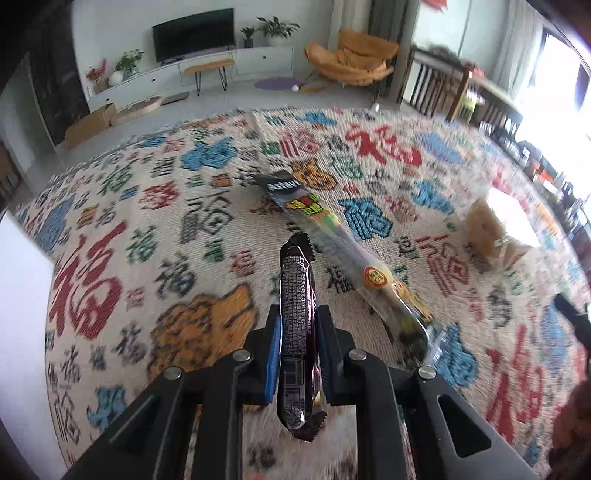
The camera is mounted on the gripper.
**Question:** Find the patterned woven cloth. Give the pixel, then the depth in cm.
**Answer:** (x=192, y=229), 17.9 centimetres

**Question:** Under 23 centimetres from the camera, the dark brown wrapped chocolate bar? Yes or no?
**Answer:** Yes

